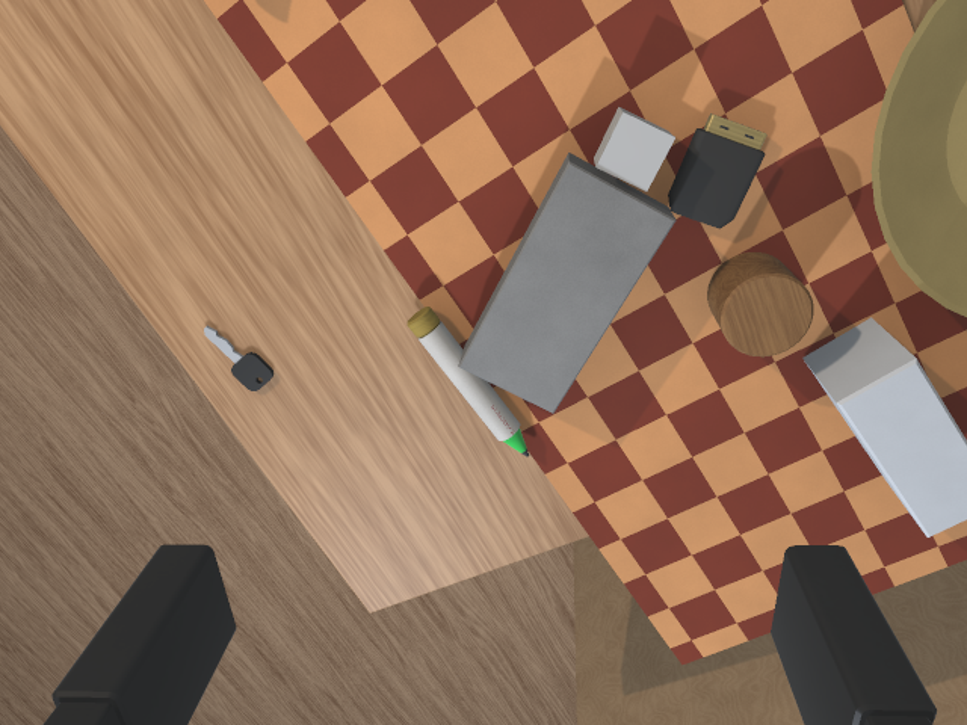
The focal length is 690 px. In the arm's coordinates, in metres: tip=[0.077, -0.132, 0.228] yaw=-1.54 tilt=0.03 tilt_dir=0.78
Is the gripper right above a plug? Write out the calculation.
Plug: pixel (716, 171)
Going straight down, the gripper lands at: (537, 243)
Error right in the picture ≈ 0.081 m
Error up in the picture ≈ 0.026 m
Picture right, in the arm's axes = (cos(yaw), sin(yaw)) = (cos(-1.54), sin(-1.54)) = (0.031, -1.000)
Picture up, in the arm's axes = (-sin(yaw), cos(yaw)) = (1.000, 0.031)
Move = error right · picture right + error up · picture up = 0.081 · (0.031, -1.000) + 0.026 · (1.000, 0.031) = (0.029, -0.080) m
New position = tip + move = (0.077, -0.132) + (0.029, -0.080) = (0.106, -0.212) m
Distance to move = √(0.029² + (-0.080)²) = 0.085 m
Lined up (within 0.02 m)? 0.085 ≥ 0.02, so no
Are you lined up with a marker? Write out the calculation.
Marker: pixel (467, 382)
Going straight down, the gripper lands at: (537, 243)
Error right in the picture ≈ -0.038 m
Error up in the picture ≈ -0.077 m
Picture right, in the arm's axes = (cos(yaw), sin(yaw)) = (cos(-1.54), sin(-1.54)) = (0.031, -1.000)
Picture up, in the arm's axes = (-sin(yaw), cos(yaw)) = (1.000, 0.031)
Move = error right · picture right + error up · picture up = -0.038 · (0.031, -1.000) + (-0.077) · (1.000, 0.031) = (-0.078, 0.036) m
New position = tip + move = (0.077, -0.132) + (-0.078, 0.036) = (-0.001, -0.096) m
Distance to move = √((-0.078)² + 0.036²) = 0.086 m
Lined up (within 0.02 m)? 0.086 ≥ 0.02, so no
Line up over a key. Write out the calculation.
Key: pixel (242, 364)
Going straight down, the gripper lands at: (537, 243)
Error right in the picture ≈ -0.164 m
Error up in the picture ≈ -0.073 m
Picture right, in the arm's axes = (cos(yaw), sin(yaw)) = (cos(-1.54), sin(-1.54)) = (0.031, -1.000)
Picture up, in the arm's axes = (-sin(yaw), cos(yaw)) = (1.000, 0.031)
Move = error right · picture right + error up · picture up = -0.164 · (0.031, -1.000) + (-0.073) · (1.000, 0.031) = (-0.078, 0.162) m
New position = tip + move = (0.077, -0.132) + (-0.078, 0.162) = (-0.001, 0.030) m
Distance to move = √((-0.078)² + 0.162²) = 0.180 m
Already lined up (within 0.02 m)? 0.180 ≥ 0.02, so no
